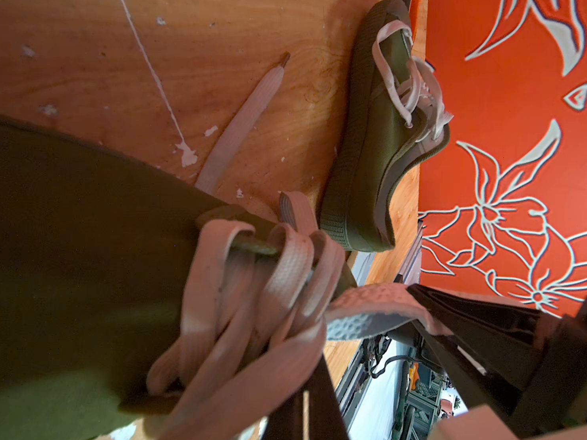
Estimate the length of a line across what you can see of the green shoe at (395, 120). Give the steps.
Actual size ≈ 21.2 cm
Endpoints: (368, 251), (411, 45)
Apparent size = √((411 - 368)² + (251 - 45)²) = 210 px
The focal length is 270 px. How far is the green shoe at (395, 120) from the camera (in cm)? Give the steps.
Depth = focal length · actual size / apparent size = 270 · 21.2 / 210 = 27.3 cm
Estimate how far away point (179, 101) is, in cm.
14.3
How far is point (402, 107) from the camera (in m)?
0.25
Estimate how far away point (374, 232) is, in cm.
24.2
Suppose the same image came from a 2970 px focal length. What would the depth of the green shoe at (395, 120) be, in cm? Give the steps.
Depth = focal length · actual size / apparent size = 2970 · 21.2 / 210 = 299.8 cm
